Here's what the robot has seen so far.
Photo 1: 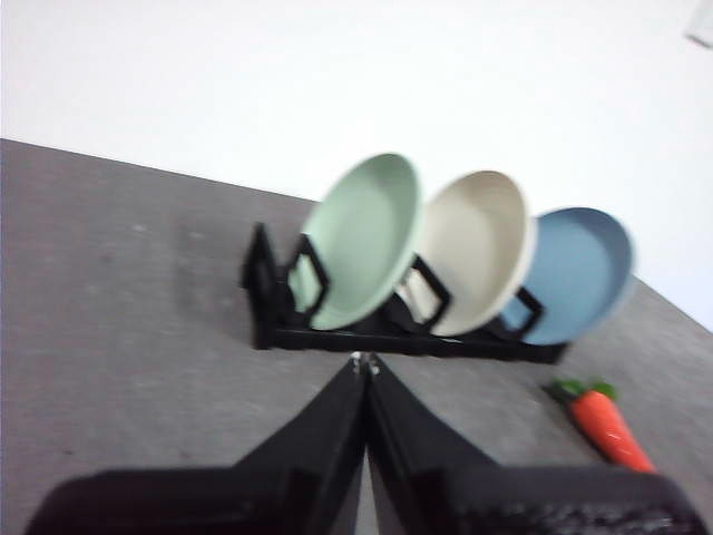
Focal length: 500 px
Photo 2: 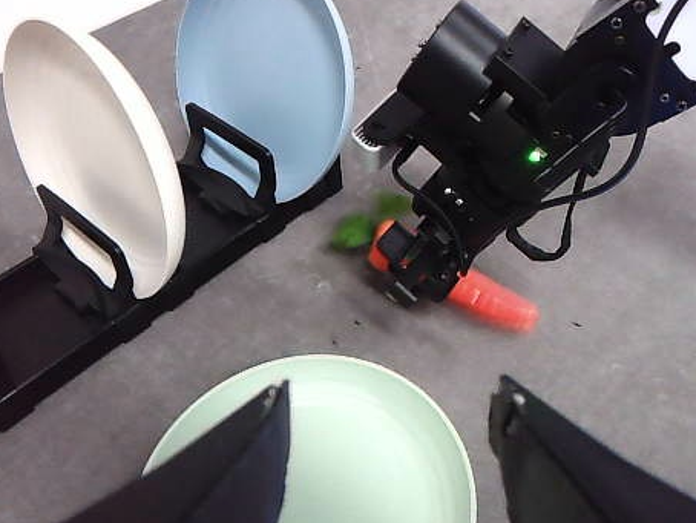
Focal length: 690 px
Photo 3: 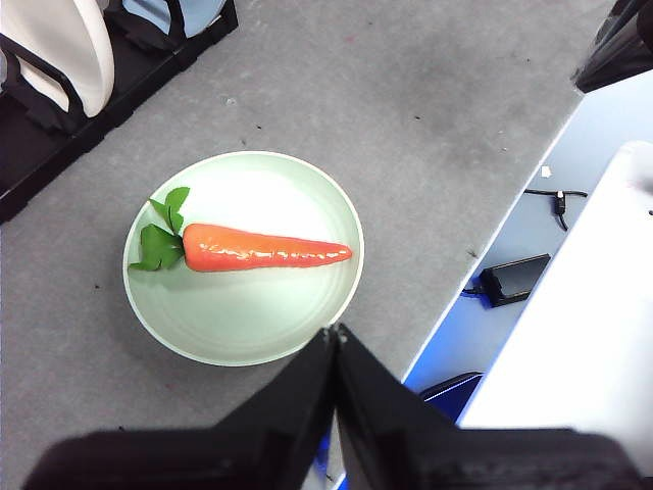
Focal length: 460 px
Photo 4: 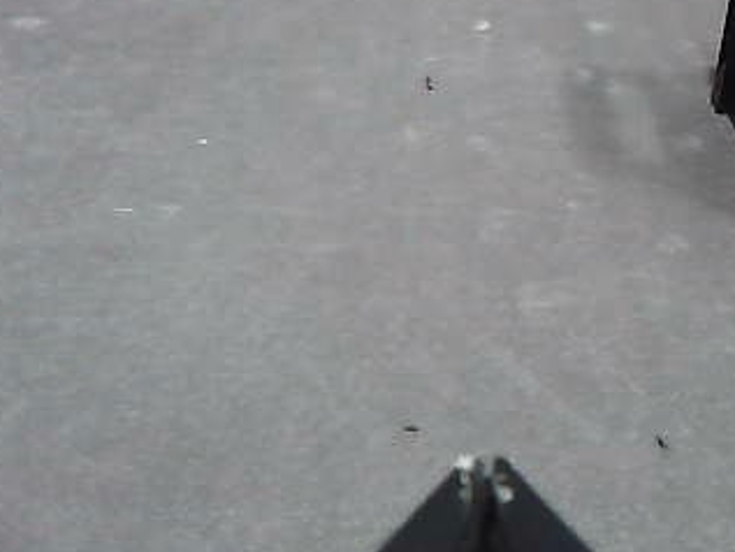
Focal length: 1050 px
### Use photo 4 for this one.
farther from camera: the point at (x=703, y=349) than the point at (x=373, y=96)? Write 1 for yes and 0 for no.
0

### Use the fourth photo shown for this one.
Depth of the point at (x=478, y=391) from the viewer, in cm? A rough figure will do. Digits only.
32

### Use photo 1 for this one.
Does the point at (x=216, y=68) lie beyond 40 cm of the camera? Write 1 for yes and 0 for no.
1

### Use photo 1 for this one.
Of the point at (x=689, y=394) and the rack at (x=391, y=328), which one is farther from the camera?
point at (x=689, y=394)

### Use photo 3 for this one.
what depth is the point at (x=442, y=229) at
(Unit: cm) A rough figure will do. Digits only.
43

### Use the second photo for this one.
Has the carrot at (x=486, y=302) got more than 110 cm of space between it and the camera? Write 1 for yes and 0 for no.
0

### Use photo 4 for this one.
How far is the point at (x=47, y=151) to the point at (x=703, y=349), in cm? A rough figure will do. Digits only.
28

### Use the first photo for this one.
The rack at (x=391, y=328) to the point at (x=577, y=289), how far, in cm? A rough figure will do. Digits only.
25

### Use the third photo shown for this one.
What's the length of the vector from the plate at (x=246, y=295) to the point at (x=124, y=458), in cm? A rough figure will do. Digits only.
35

